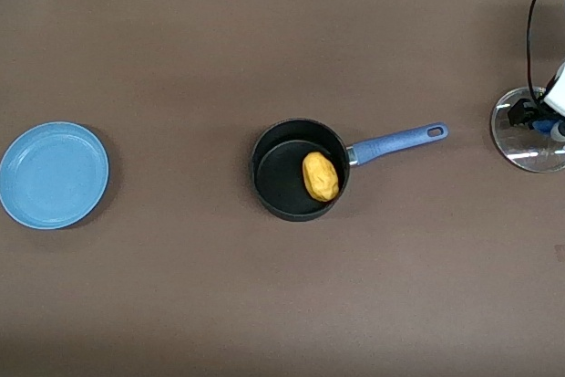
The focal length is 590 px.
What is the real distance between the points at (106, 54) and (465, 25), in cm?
71.2
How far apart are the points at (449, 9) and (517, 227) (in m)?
0.447
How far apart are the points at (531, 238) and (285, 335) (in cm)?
46.3
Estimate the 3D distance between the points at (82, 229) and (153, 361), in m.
0.259
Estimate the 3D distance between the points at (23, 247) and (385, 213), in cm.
64.2
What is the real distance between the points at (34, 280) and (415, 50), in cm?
81.7
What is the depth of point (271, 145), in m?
1.094
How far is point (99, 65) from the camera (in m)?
1.157
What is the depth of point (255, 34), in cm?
117.8
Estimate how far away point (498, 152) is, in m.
1.089
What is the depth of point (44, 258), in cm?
103.7
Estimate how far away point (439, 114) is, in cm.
112.5
